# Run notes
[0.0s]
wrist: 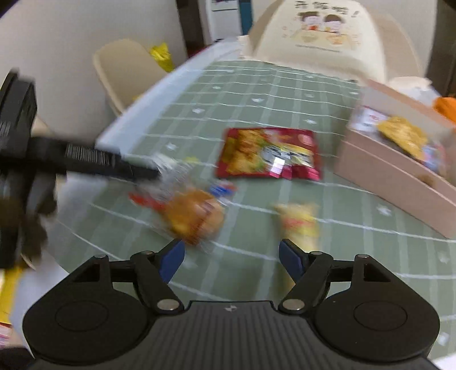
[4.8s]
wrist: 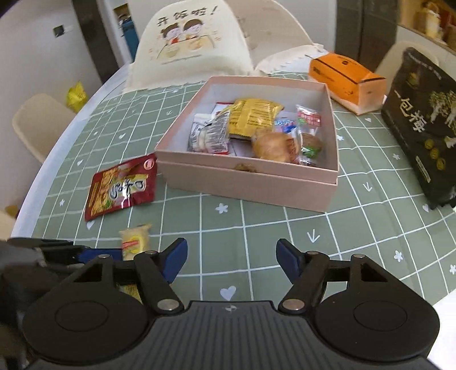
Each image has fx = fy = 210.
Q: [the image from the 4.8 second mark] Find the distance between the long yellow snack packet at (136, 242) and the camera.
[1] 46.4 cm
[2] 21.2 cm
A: [2]
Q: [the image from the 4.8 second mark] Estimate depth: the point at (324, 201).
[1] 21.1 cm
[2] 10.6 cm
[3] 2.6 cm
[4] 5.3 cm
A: [1]
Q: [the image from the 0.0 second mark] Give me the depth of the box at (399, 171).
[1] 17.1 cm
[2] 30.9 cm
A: [1]
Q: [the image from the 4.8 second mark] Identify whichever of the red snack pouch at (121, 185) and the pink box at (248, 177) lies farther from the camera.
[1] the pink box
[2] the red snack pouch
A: [2]
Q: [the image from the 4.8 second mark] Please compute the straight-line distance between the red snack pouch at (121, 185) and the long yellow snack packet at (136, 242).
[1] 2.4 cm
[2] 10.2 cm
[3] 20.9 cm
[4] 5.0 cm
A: [2]
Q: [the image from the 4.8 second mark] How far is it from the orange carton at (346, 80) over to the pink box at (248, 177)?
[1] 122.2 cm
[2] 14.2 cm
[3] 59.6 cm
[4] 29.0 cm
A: [4]
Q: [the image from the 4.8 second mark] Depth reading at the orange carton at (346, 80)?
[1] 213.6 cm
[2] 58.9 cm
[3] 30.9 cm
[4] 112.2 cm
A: [3]
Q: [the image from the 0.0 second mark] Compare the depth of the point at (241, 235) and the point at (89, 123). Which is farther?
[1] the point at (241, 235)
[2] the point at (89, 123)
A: [2]
